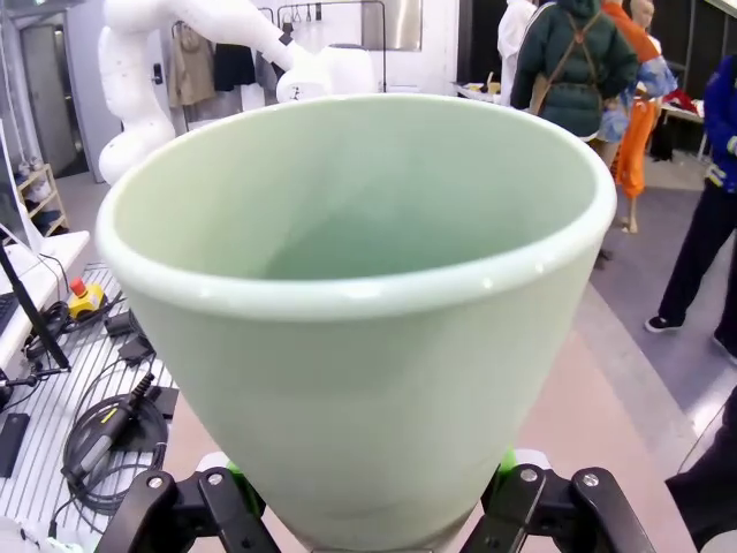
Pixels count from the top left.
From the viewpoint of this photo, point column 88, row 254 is 2.33 metres away.
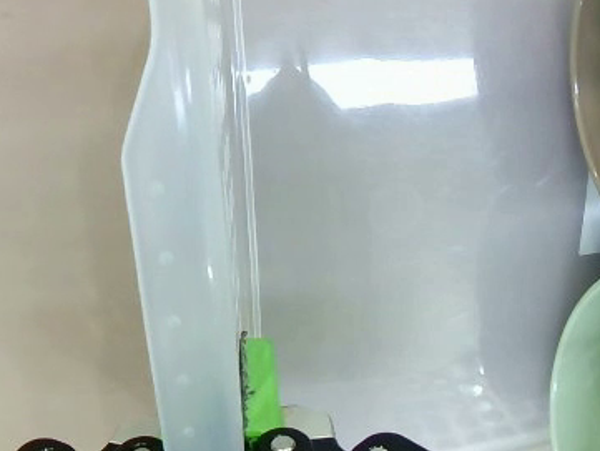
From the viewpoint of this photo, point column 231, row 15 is 0.15 metres away.
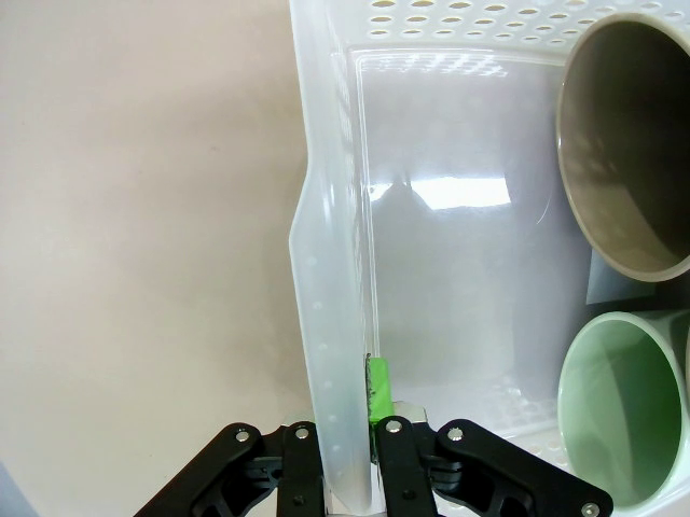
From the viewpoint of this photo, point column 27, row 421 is 0.18 metres away.
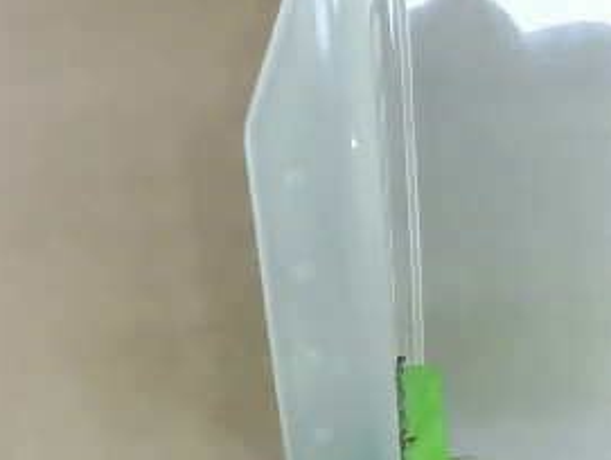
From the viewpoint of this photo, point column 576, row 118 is 0.16 metres away.
